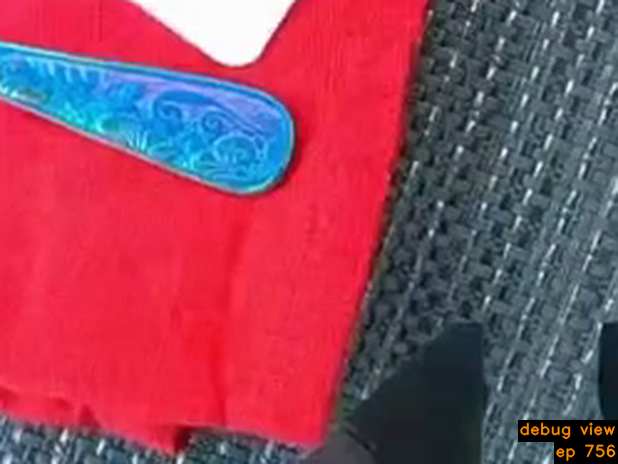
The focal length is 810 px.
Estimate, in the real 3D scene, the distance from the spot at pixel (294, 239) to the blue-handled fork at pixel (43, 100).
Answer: The straight-line distance between the spot at pixel (294, 239) and the blue-handled fork at pixel (43, 100) is 1.8 inches.
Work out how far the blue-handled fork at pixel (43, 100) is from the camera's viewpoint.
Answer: The blue-handled fork at pixel (43, 100) appears at a camera distance of 5.6 inches.
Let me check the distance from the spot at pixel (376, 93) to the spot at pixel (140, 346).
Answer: Measured in 3D, the distance from the spot at pixel (376, 93) to the spot at pixel (140, 346) is 2.3 inches.
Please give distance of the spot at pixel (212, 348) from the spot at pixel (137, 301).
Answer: The spot at pixel (212, 348) and the spot at pixel (137, 301) are 0.6 inches apart.
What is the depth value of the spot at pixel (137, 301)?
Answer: The depth at the spot at pixel (137, 301) is 5.6 inches.
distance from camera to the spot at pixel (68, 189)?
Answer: In this image, the depth of the spot at pixel (68, 189) is roughly 5.6 inches.
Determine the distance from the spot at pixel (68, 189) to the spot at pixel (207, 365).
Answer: Measured in 3D, the distance from the spot at pixel (68, 189) to the spot at pixel (207, 365) is 1.5 inches.
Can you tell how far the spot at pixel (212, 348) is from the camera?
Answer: Along the camera's viewing axis, the spot at pixel (212, 348) is 5.5 inches out.
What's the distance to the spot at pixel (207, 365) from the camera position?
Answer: The distance between the lens and the spot at pixel (207, 365) is 5.5 inches.
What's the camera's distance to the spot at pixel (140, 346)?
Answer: The distance from the camera to the spot at pixel (140, 346) is 5.6 inches.
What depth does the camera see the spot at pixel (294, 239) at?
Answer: The distance from the camera to the spot at pixel (294, 239) is 5.4 inches.
